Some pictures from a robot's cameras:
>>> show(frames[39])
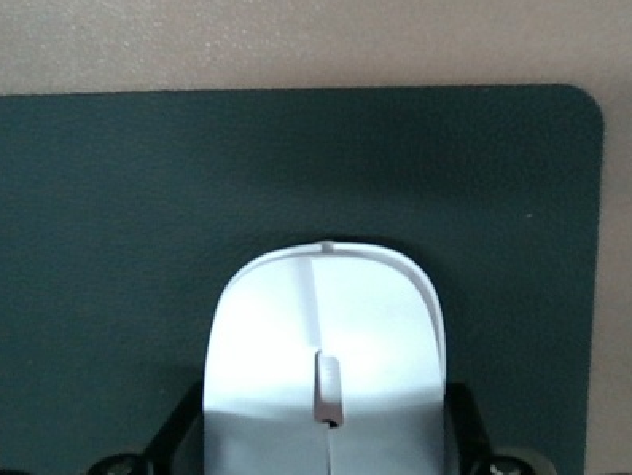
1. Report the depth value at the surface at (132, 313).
about 168 millimetres
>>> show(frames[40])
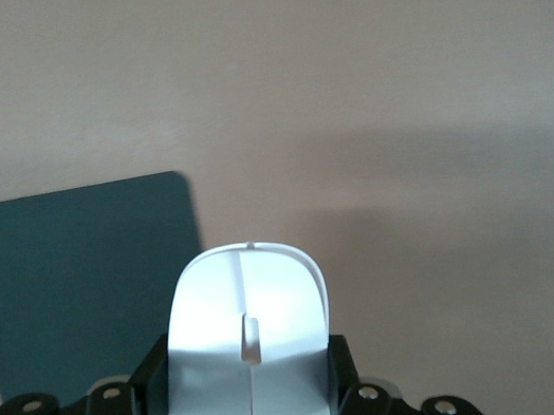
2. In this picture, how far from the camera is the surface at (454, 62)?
about 248 millimetres
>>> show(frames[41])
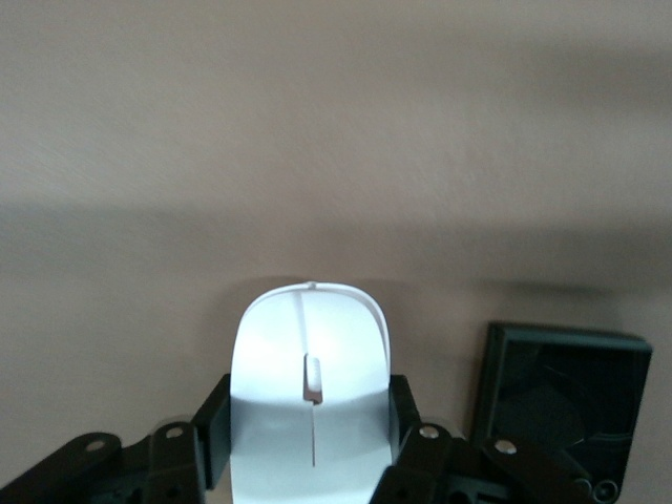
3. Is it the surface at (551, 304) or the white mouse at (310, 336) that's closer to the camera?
the white mouse at (310, 336)
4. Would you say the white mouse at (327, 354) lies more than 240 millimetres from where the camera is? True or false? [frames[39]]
false
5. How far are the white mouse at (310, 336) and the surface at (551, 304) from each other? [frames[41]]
about 121 millimetres
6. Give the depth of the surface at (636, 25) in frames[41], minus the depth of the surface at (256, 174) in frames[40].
-77 millimetres
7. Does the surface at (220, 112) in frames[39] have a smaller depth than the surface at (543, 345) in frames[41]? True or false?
true
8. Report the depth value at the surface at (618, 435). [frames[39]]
about 167 millimetres
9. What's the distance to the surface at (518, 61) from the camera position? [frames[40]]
about 248 millimetres
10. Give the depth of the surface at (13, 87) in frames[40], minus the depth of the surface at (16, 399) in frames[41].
76 millimetres
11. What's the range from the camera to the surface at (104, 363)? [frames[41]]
about 177 millimetres
